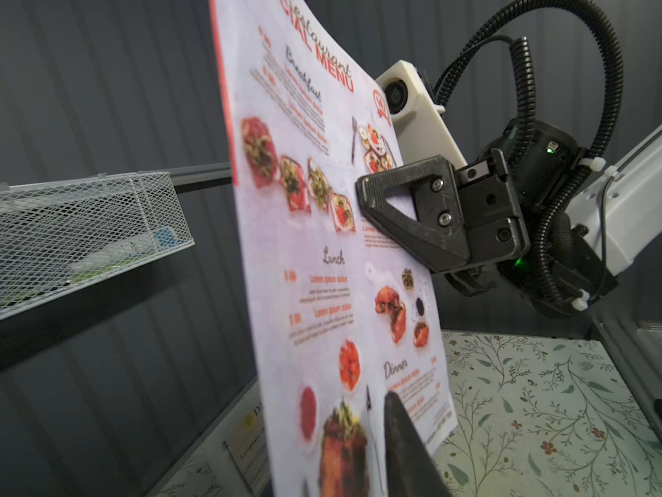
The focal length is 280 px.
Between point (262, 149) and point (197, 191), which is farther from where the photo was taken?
point (197, 191)

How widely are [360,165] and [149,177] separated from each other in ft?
1.219

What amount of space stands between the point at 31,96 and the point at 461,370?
787 mm

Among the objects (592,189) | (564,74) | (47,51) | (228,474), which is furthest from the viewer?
(564,74)

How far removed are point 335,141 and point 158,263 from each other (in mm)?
513

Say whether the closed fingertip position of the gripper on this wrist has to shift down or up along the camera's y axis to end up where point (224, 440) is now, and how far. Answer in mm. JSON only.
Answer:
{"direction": "down", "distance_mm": 121}

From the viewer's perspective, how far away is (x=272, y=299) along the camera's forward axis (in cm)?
6.9

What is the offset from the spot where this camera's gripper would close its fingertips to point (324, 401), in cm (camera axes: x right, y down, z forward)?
(-0.9, -1.2, -1.9)

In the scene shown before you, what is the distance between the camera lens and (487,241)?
15.4cm

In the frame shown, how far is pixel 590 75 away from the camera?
45.2cm

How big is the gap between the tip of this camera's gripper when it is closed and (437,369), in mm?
73

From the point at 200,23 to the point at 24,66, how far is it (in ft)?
1.129

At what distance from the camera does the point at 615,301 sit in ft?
1.786

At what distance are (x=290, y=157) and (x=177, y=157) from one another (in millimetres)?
568

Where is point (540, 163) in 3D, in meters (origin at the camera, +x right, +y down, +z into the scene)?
(0.165, -0.062, 0.207)

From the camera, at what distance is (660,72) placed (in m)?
0.414

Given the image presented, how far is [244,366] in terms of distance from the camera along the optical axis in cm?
68.8

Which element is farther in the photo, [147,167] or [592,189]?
[147,167]

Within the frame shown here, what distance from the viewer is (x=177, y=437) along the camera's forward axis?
544mm

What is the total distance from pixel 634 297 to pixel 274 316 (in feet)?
2.600

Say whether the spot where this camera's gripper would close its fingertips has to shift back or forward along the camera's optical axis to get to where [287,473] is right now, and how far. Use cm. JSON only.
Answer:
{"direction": "back", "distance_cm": 3.3}

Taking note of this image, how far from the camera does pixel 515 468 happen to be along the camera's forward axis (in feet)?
1.197

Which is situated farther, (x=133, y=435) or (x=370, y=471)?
(x=133, y=435)

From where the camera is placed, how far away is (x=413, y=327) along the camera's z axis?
0.138m

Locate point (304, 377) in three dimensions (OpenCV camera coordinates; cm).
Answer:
(-0.6, 3.1, 7.2)

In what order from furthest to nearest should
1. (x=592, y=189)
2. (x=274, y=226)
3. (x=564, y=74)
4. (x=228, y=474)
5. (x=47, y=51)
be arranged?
(x=564, y=74) → (x=47, y=51) → (x=228, y=474) → (x=592, y=189) → (x=274, y=226)

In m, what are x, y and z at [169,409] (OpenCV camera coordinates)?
(-0.294, 0.277, 0.535)
